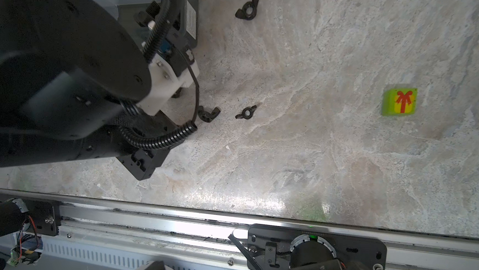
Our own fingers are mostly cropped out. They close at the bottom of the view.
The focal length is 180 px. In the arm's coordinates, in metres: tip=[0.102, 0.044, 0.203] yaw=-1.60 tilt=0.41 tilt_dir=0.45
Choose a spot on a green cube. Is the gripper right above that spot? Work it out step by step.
Green cube: pixel (399, 102)
Going straight down, the gripper lands at: (282, 183)
Error right in the image ≈ 0.143 m
Error up in the image ≈ 0.106 m
Image right, in the arm's axes = (cos(yaw), sin(yaw)) = (cos(-1.60), sin(-1.60)) = (-0.029, -1.000)
Image up, in the arm's axes = (-sin(yaw), cos(yaw)) = (1.000, -0.029)
Move = error right * image right + error up * image up = 0.143 * (-0.029, -1.000) + 0.106 * (1.000, -0.029) = (0.102, -0.146) m
New position = tip + move = (0.102, 0.044) + (0.102, -0.146) = (0.204, -0.102) m
Length of the move = sqrt(0.102^2 + (-0.146)^2) = 0.178 m
Lined up (within 0.02 m)? 0.178 >= 0.02, so no
